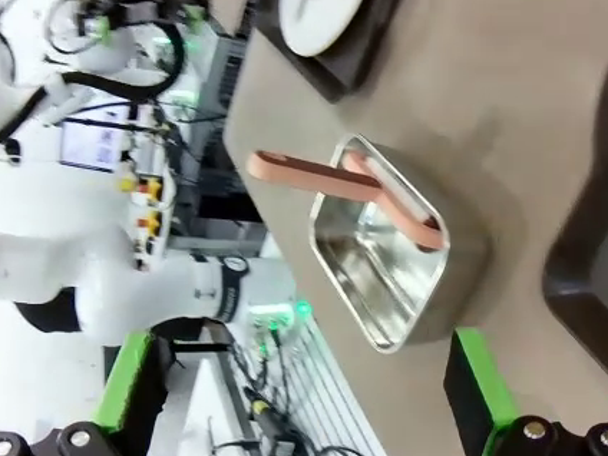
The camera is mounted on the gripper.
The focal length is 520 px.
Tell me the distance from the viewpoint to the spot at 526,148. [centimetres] Roughly 35.7 centimetres from the viewpoint.
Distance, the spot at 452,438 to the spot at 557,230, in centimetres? Estimated: 19.4 centimetres.
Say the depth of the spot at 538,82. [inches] Roughly 13.7 inches.
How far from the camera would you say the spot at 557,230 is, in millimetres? Maybe 330 millimetres.
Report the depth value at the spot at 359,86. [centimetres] I'd estimate 57.1 centimetres.
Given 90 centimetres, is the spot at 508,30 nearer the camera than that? yes
